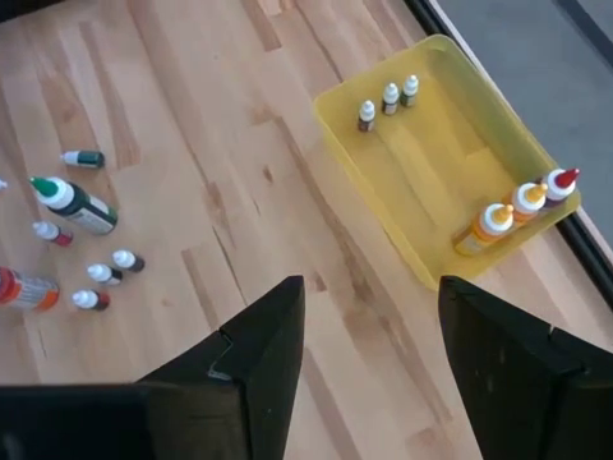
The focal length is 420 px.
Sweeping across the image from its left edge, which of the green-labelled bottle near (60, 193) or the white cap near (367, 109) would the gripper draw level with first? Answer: the green-labelled bottle
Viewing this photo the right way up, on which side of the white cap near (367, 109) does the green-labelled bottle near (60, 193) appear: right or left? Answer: left
